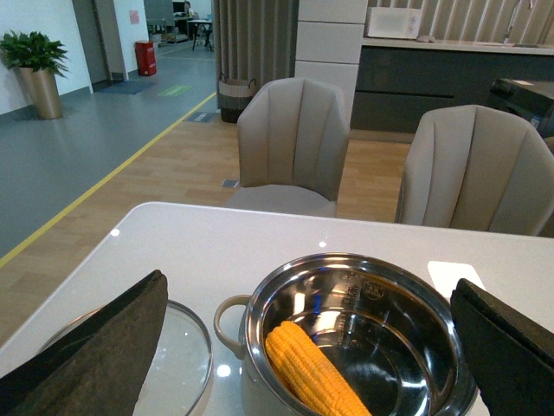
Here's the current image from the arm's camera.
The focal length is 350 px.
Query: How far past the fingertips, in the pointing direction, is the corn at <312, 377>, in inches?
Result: 5.6 in
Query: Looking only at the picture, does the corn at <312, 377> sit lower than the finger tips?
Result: Yes
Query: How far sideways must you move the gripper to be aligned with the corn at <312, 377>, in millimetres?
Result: Right 28 mm
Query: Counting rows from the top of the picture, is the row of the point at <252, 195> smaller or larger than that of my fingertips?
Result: Smaller
